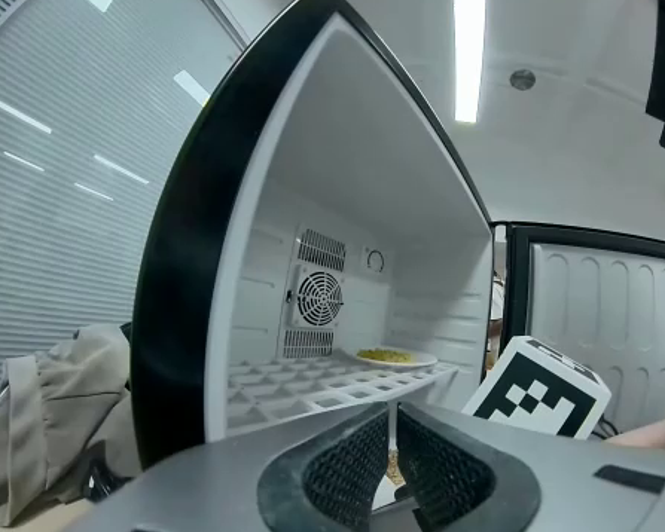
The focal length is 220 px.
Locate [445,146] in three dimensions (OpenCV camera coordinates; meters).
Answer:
(0.104, -0.121, 0.190)

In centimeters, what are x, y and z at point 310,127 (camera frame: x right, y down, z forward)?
(-2.4, -12.4, 19.1)

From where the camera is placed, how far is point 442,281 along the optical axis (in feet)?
1.211

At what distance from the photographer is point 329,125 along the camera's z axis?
0.610ft

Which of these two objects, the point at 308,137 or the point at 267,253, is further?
the point at 267,253

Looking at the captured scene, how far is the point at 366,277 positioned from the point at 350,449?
1.173 feet

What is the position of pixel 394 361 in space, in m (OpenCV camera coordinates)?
(0.081, 0.130, 0.277)

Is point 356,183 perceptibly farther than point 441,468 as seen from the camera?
Yes

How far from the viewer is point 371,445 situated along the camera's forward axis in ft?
0.254

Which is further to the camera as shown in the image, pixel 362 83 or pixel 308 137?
pixel 308 137

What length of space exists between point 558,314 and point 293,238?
0.424 metres

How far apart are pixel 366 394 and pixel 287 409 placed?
0.075 metres

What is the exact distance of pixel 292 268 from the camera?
323mm

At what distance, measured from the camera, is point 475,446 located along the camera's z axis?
4.9 cm

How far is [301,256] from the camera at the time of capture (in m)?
0.333

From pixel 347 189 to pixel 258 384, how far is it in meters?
0.243

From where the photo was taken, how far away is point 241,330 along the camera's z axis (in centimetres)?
27.1

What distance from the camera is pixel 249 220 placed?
76mm

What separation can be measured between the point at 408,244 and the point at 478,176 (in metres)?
2.867

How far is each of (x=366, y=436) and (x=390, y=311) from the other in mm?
377

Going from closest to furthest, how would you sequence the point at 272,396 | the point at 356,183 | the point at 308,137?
the point at 272,396 < the point at 308,137 < the point at 356,183

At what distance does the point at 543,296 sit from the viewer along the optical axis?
250mm

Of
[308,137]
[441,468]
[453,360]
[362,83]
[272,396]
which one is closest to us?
[441,468]
